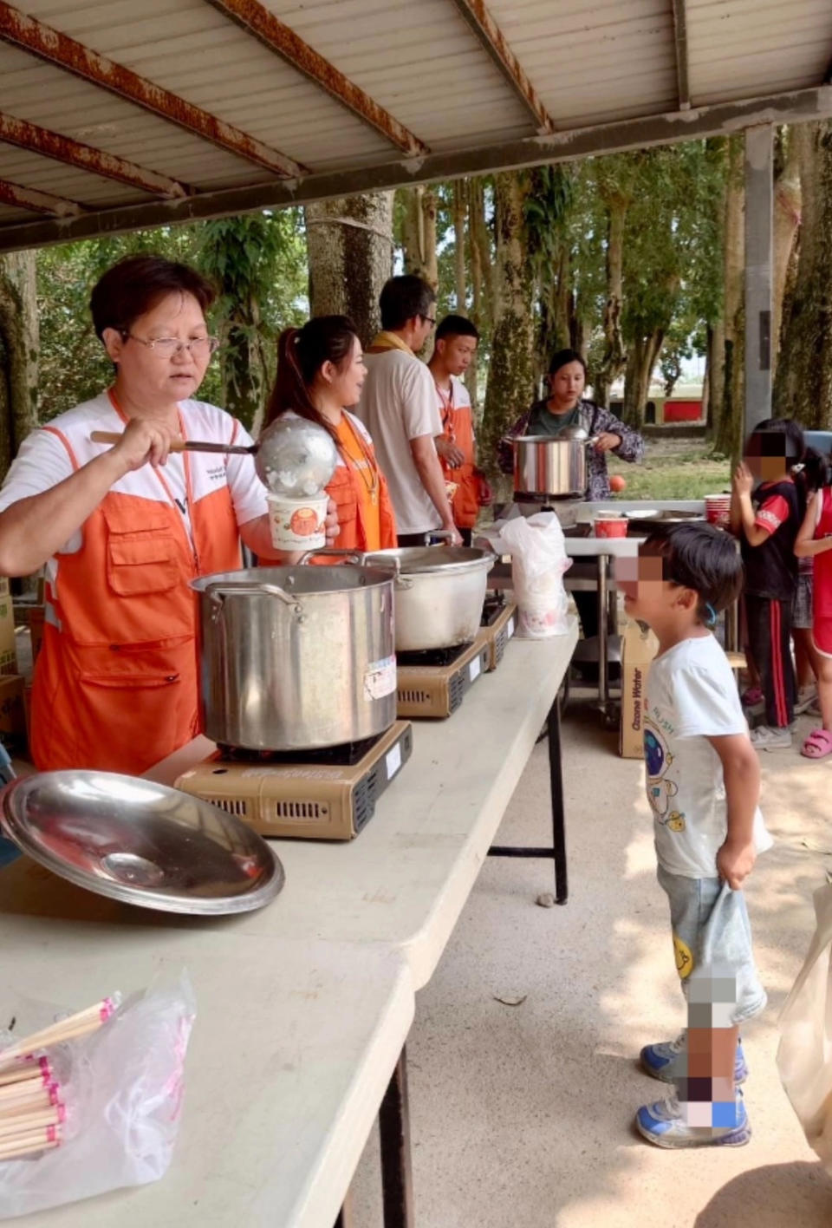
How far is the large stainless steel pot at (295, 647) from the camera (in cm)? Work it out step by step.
Edge pixels: (197, 656), (395, 656)
Physical span: about 29.8 cm
Span in the image = 395 - 197 = 198 px
Focal length: about 1040 px
Depth = focal length * physical span / span in the image = 1040 * 29.8 / 198 = 156.5 cm
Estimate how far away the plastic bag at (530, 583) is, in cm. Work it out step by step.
Edge pixels: (517, 516), (557, 635)
Physical span: about 36.3 cm
Span in the image = sqrt((557 - 517)^2 + (635 - 516)^2) = 126 px
Depth = focal length * physical span / span in the image = 1040 * 36.3 / 126 = 299.6 cm
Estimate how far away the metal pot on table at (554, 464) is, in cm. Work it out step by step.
Edge pixels: (512, 468), (586, 468)
Physical span: about 34.0 cm
Span in the image = 586 - 512 = 74 px
Depth = focal length * physical span / span in the image = 1040 * 34.0 / 74 = 477.8 cm
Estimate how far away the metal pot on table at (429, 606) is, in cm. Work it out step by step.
Edge pixels: (364, 562), (493, 562)
Physical span: about 27.1 cm
Span in the image = 493 - 364 = 129 px
Depth = focal length * physical span / span in the image = 1040 * 27.1 / 129 = 218.5 cm
